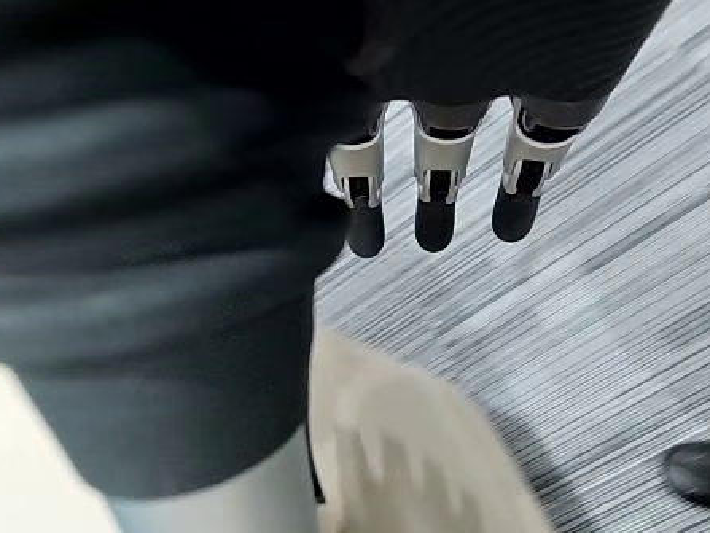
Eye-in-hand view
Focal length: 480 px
1. I need to know which of point column 161, row 419 and point column 647, row 422 is farther from the camera.
point column 647, row 422
2. Say the depth of point column 550, row 354. I need it in centimeters. Roughly is fine.
~55 cm
3. How far does point column 586, row 237 lie from the point of view of this shot? I need it in centimeters. Roughly is fine.
~57 cm
4. Work out how far point column 586, row 237 is from point column 187, row 304. I need it in centimeters. Roughly is fine.
~60 cm
